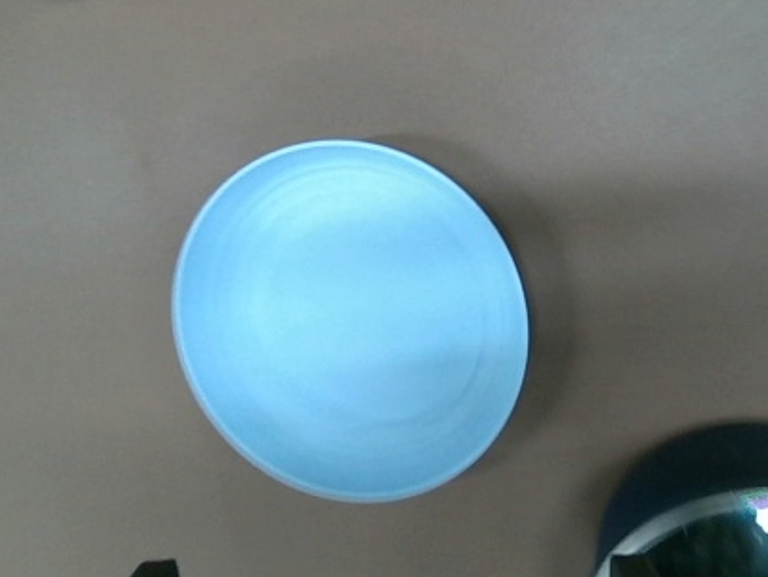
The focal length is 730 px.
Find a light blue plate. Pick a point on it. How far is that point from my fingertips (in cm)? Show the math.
Where the fingertips would meet: at (396, 570), depth ≈ 16.4 cm
Light blue plate: at (350, 307), depth ≈ 41.4 cm
Ahead = object depth - fingertip depth = 41.4 - 16.4 = 25.0 cm
Right of the fingertips ≈ -4.3 cm
Down from the fingertips ≈ -5.9 cm
Straight-line distance = √(ahead² + right² + down²) = √(25.0² + (-4.3)² + (-5.9)²) = 26.0 cm
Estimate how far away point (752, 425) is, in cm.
37.7
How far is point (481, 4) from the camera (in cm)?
36.3
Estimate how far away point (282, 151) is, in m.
0.375
